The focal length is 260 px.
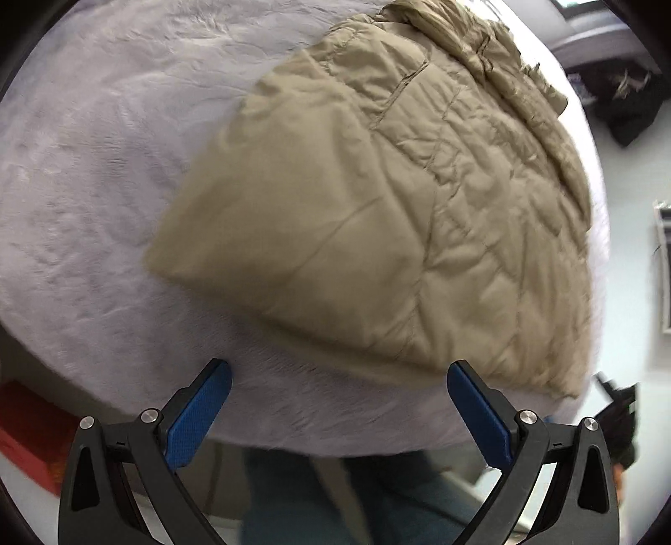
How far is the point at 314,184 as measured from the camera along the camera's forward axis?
0.299 ft

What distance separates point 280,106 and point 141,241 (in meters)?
0.090

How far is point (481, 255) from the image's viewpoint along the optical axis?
5.38 inches

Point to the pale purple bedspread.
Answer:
[92,176]

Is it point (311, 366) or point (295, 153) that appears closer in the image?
point (295, 153)

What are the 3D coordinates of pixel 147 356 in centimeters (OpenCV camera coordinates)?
(-9.6, 3.5, 10.0)

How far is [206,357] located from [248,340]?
0.077ft

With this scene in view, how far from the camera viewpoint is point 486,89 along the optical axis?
20.4cm

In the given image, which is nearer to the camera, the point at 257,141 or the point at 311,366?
the point at 257,141

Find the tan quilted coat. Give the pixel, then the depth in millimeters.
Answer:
[403,218], 112 millimeters

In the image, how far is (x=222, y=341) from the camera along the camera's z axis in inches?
4.52

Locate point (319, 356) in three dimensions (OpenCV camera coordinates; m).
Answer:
(-0.009, 0.031, 0.113)

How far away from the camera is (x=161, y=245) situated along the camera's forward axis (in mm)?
75

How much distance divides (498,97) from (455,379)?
1.092 feet

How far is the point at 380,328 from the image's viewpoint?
0.107 meters

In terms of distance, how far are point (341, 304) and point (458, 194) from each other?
0.098 meters

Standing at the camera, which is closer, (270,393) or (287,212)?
(287,212)

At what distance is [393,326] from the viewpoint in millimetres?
109

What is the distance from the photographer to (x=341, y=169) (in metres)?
0.097
